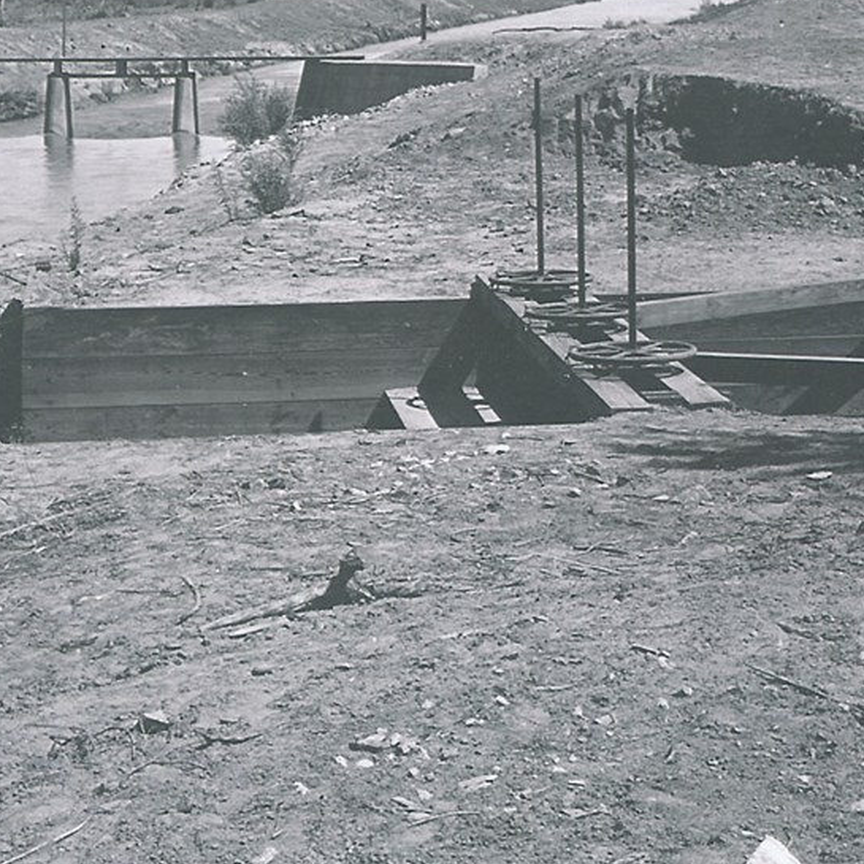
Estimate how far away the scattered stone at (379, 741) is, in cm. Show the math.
Edge pixels: (350, 743), (418, 748)
Actual size ≈ 16.0 cm
Size in pixels = √((418 - 350)² + (748 - 743)²) = 68 px
Focal length ≈ 1890 px
Distance from the camera = focal length × actual size / size in pixels = 1890 × 16.0 / 68 = 444.7 cm
